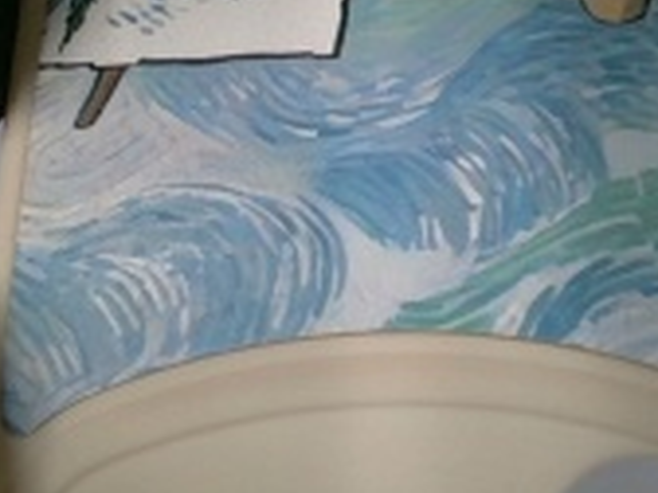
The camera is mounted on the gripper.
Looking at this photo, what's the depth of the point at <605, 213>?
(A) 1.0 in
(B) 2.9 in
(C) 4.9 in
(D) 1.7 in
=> (B)
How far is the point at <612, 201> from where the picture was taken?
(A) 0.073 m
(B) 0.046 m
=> (A)
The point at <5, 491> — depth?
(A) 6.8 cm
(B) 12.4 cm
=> (A)
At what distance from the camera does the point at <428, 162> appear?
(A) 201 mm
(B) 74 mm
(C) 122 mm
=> (B)
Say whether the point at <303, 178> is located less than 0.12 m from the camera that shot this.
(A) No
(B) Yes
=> (B)
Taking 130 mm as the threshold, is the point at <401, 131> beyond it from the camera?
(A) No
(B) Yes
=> (A)
